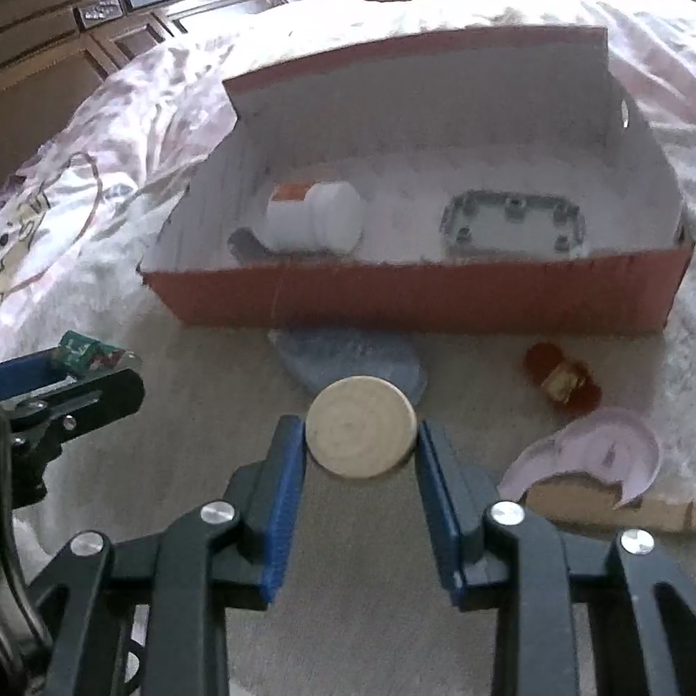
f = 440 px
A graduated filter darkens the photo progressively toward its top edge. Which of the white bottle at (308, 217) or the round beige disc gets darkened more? the white bottle
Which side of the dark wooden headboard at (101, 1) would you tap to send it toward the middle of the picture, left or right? left
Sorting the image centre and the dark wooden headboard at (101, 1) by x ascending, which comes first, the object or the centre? the object
